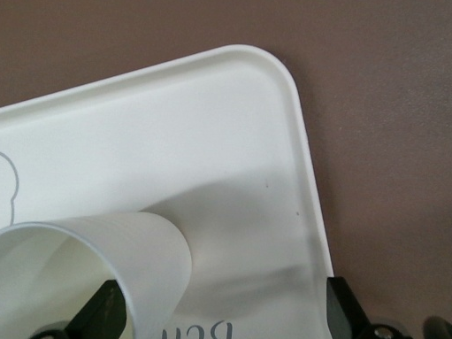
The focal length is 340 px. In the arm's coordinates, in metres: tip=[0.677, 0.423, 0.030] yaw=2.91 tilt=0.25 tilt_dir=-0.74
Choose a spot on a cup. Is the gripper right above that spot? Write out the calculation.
Cup: pixel (34, 273)
Spot straight below the gripper: (234, 271)
Error right in the picture: about -0.079 m
Error up in the picture: about 0.010 m
Picture right, in the arm's axes = (cos(yaw), sin(yaw)) = (cos(2.91), sin(2.91)) = (-0.973, 0.230)
Picture up, in the arm's axes = (-sin(yaw), cos(yaw)) = (-0.230, -0.973)
Move = error right * picture right + error up * picture up = -0.079 * (-0.973, 0.230) + 0.010 * (-0.230, -0.973) = (0.075, -0.028) m
Goal = tip + move = (0.677, 0.423) + (0.075, -0.028) = (0.752, 0.395) m
Distance to move = sqrt(0.075^2 + (-0.028)^2) = 0.080 m
Lined up (within 0.02 m)? 0.080 >= 0.02, so no
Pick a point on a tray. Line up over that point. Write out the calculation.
Tray: pixel (194, 140)
Spot straight below the gripper: (234, 271)
Error right in the picture: about -0.020 m
Error up in the picture: about 0.070 m
Picture right, in the arm's axes = (cos(yaw), sin(yaw)) = (cos(2.91), sin(2.91)) = (-0.973, 0.230)
Picture up, in the arm's axes = (-sin(yaw), cos(yaw)) = (-0.230, -0.973)
Move = error right * picture right + error up * picture up = -0.020 * (-0.973, 0.230) + 0.070 * (-0.230, -0.973) = (0.003, -0.073) m
Goal = tip + move = (0.677, 0.423) + (0.003, -0.073) = (0.680, 0.350) m
Distance to move = sqrt(0.003^2 + (-0.073)^2) = 0.073 m
Lined up before the move (within 0.02 m)? 0.073 >= 0.02, so no
